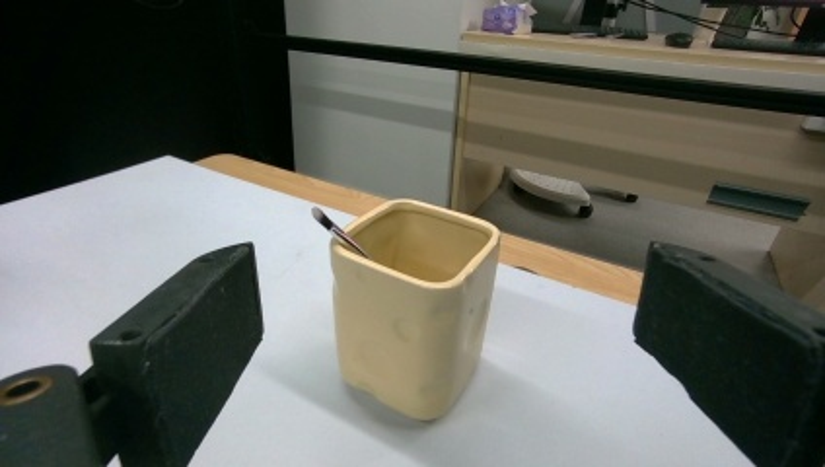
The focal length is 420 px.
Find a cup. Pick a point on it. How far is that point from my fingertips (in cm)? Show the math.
Where the fingertips would meet: at (445, 257), depth ≈ 11.2 cm
Cup: at (413, 294), depth ≈ 20.8 cm
Ahead = object depth - fingertip depth = 20.8 - 11.2 = 9.6 cm
Right of the fingertips ≈ -0.8 cm
Down from the fingertips ≈ 2.4 cm
Total distance = √(ahead² + right² + down²) = √(9.6² + (-0.8)² + 2.4²) = 9.9 cm
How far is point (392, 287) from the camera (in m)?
0.213
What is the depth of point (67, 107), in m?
1.061
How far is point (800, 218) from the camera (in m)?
1.117
